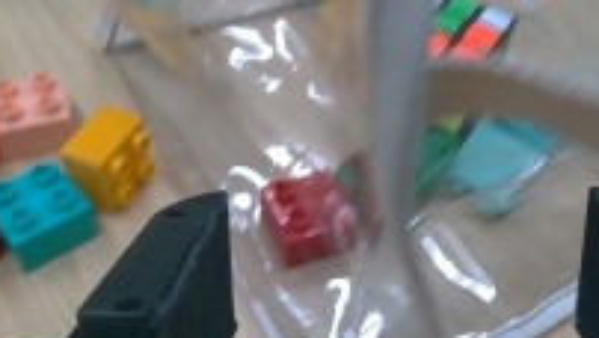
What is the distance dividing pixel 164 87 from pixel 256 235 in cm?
10.6

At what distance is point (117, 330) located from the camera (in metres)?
0.07

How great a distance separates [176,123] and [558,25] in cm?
24.9

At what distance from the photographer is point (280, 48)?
36.9 cm

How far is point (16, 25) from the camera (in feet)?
1.21

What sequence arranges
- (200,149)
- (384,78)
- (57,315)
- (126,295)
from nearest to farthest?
(126,295) < (384,78) < (57,315) < (200,149)

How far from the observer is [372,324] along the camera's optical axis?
0.826ft

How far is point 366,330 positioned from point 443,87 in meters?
0.16

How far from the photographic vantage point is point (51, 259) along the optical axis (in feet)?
0.86

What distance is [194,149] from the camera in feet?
1.02

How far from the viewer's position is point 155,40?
0.36 metres

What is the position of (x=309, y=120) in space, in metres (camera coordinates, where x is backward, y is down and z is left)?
(-0.329, -0.025, -0.006)

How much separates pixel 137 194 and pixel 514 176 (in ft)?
0.55

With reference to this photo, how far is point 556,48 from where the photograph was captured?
383 mm

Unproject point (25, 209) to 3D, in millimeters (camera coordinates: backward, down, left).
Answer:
(-253, 15, 103)

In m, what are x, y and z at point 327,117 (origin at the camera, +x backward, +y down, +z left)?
(-0.333, -0.026, -0.015)

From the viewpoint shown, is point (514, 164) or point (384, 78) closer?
point (384, 78)

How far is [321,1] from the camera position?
40.5 centimetres

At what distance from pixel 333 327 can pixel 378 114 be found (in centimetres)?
16.2

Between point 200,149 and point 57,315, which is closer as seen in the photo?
point 57,315

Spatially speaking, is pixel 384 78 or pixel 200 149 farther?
pixel 200 149

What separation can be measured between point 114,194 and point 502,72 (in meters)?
0.20

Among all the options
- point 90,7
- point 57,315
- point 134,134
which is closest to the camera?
point 57,315
